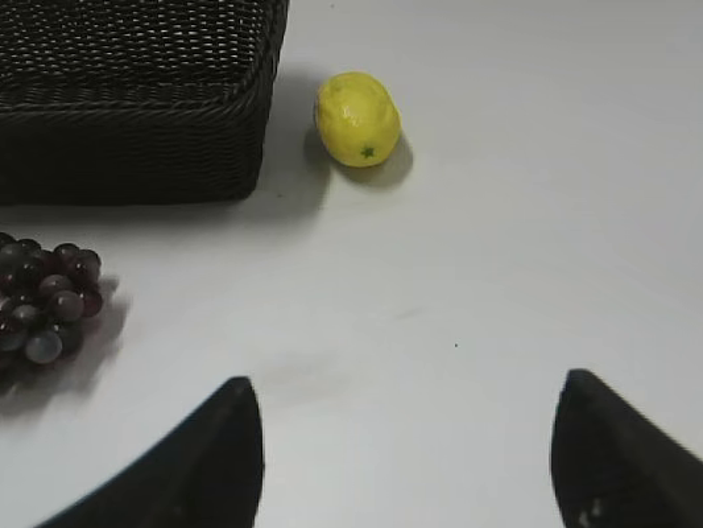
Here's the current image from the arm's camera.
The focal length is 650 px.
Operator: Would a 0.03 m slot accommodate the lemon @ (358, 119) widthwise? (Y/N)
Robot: N.
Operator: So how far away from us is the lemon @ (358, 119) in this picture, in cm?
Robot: Approx. 47.3 cm.
